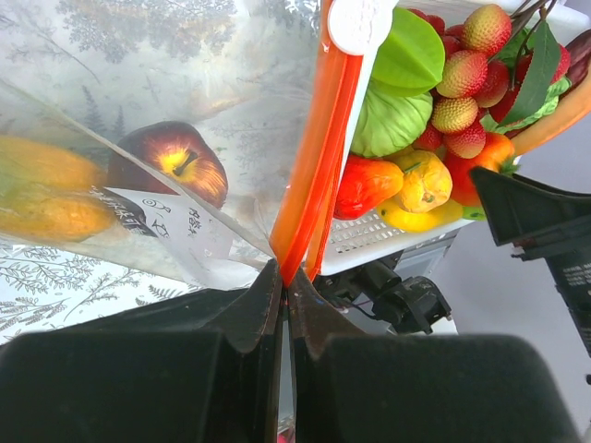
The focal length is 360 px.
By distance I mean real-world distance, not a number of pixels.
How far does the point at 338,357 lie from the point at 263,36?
321 millimetres

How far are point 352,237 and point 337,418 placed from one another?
38.1 cm

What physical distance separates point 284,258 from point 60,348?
3.67 inches

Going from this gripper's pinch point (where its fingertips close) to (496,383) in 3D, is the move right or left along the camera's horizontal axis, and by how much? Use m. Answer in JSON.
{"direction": "right", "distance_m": 0.019}

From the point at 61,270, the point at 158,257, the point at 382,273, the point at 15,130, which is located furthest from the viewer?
the point at 382,273

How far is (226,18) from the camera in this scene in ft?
0.913

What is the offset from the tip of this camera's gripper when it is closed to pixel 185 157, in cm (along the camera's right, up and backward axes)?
(-6.4, 6.1, -7.9)

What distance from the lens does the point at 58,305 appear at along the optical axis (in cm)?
33.5

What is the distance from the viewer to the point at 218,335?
0.034m

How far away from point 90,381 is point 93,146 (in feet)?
0.909

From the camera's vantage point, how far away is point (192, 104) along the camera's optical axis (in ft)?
0.990

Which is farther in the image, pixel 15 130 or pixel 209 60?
pixel 209 60

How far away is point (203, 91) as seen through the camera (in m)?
0.301

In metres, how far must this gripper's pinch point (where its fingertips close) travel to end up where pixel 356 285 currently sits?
0.483

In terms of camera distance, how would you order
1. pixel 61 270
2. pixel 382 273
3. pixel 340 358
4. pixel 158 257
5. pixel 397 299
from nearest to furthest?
pixel 340 358, pixel 61 270, pixel 158 257, pixel 397 299, pixel 382 273

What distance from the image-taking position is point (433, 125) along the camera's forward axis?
1.077 feet

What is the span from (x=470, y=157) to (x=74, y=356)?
37.9 cm

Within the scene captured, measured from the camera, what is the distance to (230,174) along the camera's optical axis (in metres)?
0.365

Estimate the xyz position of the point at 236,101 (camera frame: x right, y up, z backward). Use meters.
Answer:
(-0.046, 0.110, -0.323)

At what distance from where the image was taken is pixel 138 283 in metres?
0.375

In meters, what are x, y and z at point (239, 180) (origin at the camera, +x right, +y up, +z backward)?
(-0.050, 0.046, -0.375)

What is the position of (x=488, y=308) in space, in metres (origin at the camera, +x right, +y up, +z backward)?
(0.424, -0.177, -0.759)

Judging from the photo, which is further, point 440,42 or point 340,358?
point 440,42

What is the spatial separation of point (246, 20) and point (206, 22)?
3.4 centimetres

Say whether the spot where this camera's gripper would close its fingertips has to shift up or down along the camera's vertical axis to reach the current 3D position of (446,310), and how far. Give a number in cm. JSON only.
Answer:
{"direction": "down", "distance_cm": 11.0}

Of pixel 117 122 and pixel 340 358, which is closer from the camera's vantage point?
pixel 340 358

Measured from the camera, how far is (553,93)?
1.264 feet
